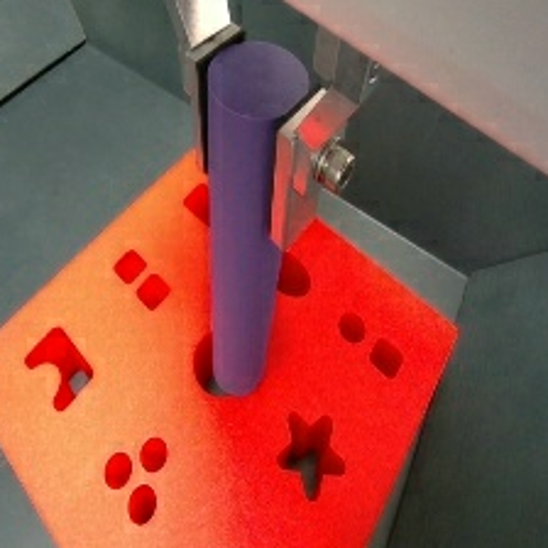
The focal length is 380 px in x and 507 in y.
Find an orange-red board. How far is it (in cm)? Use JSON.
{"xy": [96, 395], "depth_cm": 22.9}
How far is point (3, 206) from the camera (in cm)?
36.7
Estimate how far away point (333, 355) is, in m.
0.243
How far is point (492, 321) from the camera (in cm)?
27.9
